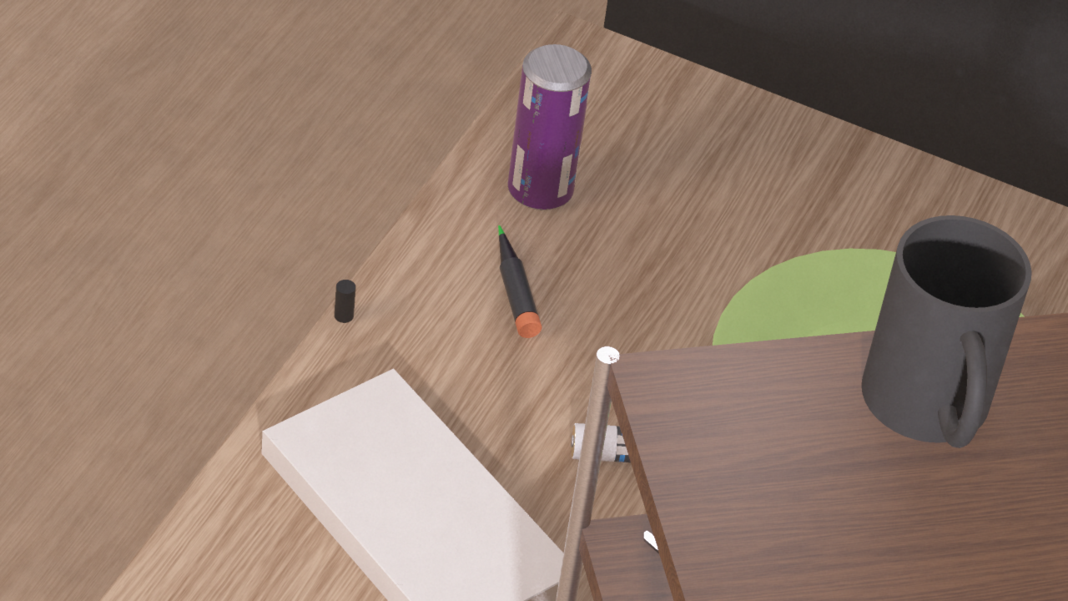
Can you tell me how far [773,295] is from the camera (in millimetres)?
2133

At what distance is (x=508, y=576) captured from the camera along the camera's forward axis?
1905 mm

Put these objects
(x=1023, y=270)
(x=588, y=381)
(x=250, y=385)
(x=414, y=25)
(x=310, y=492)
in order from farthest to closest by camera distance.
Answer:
(x=414, y=25)
(x=250, y=385)
(x=588, y=381)
(x=310, y=492)
(x=1023, y=270)

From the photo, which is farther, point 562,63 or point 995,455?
point 562,63

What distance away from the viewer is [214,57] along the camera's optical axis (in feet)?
10.564

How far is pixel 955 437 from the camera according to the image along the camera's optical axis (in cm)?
142.2

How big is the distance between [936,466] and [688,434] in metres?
0.131

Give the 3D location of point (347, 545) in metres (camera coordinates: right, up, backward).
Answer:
(-0.130, -0.170, -1.933)

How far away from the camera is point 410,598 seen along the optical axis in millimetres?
1884

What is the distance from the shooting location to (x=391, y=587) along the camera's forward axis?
189.9 centimetres

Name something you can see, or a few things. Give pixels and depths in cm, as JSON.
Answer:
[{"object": "mug", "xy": [941, 342], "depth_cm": 141.9}, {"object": "cap", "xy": [345, 300], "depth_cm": 207.5}]

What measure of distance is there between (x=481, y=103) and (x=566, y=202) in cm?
102.2

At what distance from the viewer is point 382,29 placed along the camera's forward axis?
10.771 ft

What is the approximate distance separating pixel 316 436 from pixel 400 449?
6.1cm

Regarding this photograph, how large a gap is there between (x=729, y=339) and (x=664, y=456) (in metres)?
0.652

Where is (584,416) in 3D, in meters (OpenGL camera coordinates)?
(0.037, -0.085, -2.051)

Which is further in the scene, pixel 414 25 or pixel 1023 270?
pixel 414 25

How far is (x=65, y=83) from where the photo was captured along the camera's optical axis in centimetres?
316.3
